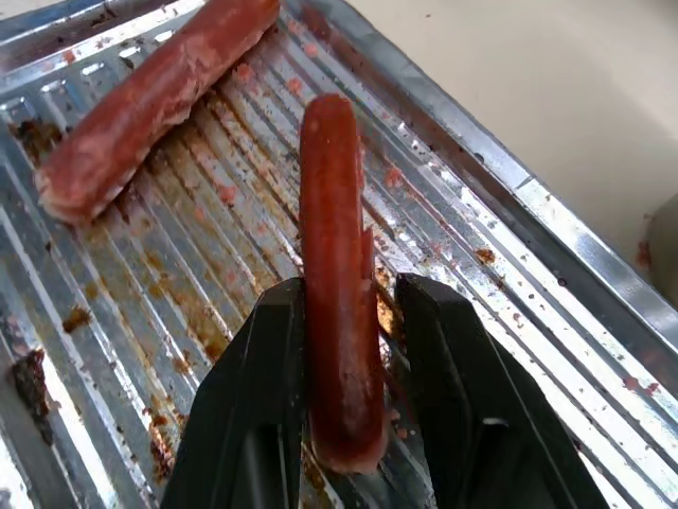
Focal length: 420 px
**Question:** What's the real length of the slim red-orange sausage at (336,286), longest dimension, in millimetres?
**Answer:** approx. 86 mm

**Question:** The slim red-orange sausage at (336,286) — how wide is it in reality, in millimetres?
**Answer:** approx. 15 mm

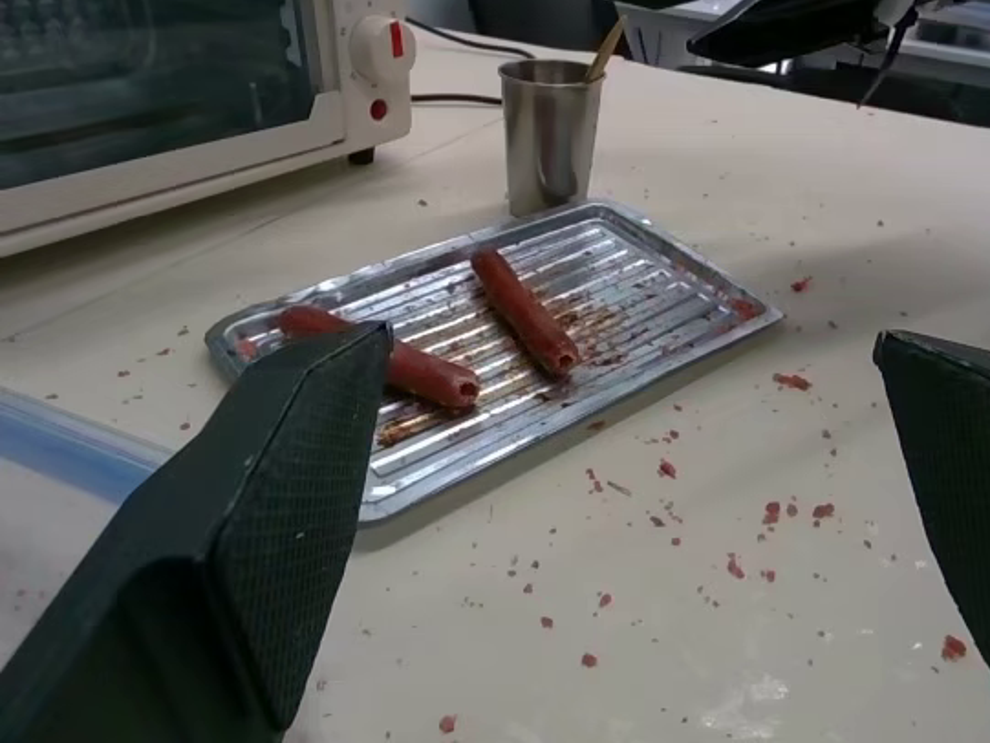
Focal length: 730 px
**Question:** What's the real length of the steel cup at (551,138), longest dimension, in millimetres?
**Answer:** approx. 85 mm

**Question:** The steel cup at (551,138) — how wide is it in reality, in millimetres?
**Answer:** approx. 50 mm

